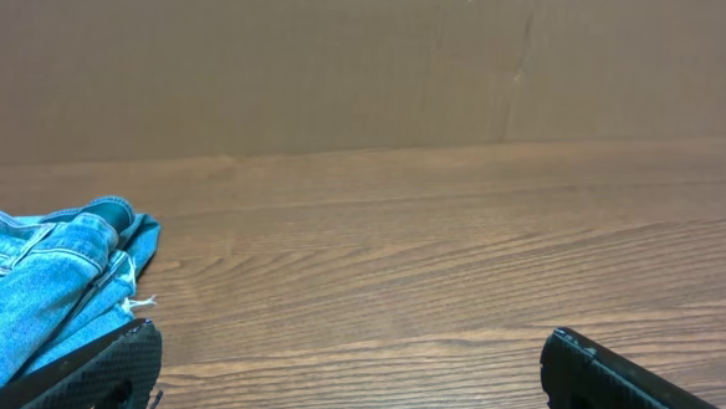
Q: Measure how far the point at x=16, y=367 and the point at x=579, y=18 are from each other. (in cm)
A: 72.6 centimetres.
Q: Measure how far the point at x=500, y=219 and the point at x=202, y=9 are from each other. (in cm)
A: 44.2 centimetres.
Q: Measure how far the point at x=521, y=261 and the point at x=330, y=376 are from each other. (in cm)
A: 22.4 centimetres.
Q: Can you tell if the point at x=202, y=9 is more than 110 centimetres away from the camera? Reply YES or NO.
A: NO.
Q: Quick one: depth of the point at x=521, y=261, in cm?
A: 40.0 centimetres.
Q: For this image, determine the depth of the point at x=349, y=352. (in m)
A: 0.299 metres.
